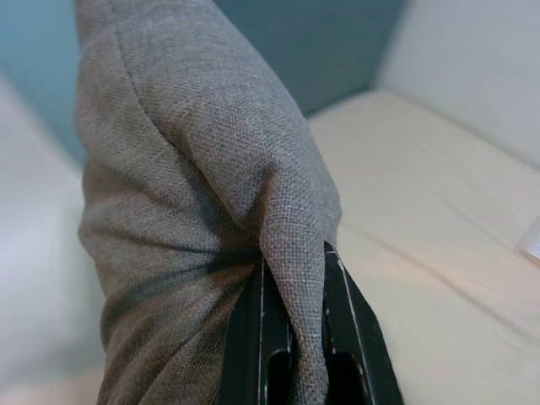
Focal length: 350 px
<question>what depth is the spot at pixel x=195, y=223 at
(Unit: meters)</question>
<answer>Approximately 0.110 m.</answer>
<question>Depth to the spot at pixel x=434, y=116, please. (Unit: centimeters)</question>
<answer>Approximately 98.6 cm.</answer>
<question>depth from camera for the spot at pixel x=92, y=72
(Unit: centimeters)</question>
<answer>Approximately 12.8 cm.</answer>
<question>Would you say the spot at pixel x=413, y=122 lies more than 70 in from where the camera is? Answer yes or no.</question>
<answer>No.</answer>
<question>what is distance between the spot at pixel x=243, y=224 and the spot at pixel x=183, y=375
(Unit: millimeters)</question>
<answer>Approximately 42 mm.</answer>
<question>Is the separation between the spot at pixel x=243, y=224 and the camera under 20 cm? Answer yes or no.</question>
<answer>Yes.</answer>
